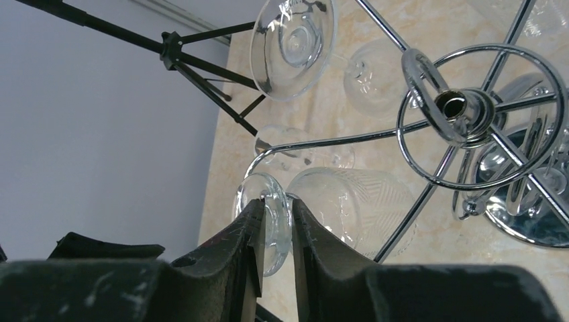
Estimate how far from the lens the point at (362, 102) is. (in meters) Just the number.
0.513
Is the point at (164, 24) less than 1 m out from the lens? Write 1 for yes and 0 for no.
1
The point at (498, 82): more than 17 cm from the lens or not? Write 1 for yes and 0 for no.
1
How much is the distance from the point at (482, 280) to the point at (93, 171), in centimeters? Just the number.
85.6
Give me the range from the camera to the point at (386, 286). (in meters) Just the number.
0.033
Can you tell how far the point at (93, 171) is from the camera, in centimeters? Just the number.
72.4
